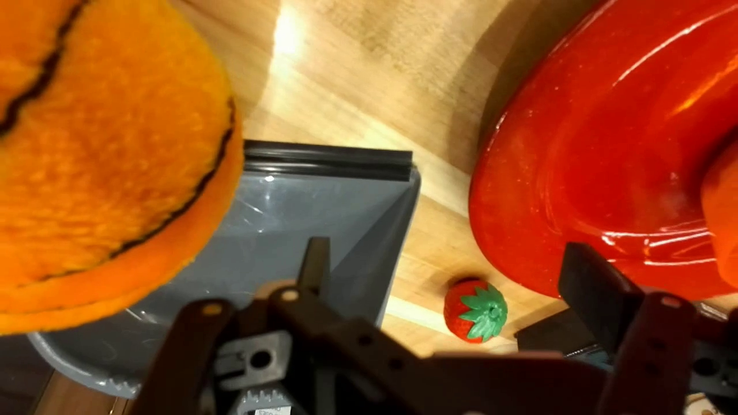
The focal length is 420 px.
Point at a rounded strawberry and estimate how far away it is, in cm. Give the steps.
Pixel: (474, 312)
Edges: (445, 295), (504, 325)
Apparent size = √((504 − 445)² + (325 − 295)²) = 66 px
True size ≈ 4.4 cm
Distance = focal length × true size / apparent size = 420 × 4.4 / 66 = 28.0 cm
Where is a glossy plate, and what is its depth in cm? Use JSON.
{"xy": [582, 155], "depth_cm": 20.6}
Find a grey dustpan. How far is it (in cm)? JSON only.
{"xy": [288, 221], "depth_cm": 24.7}
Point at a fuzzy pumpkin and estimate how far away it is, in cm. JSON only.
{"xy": [116, 150], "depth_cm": 10.9}
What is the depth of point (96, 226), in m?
0.11
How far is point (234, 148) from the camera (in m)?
0.15
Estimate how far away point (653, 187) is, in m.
0.22
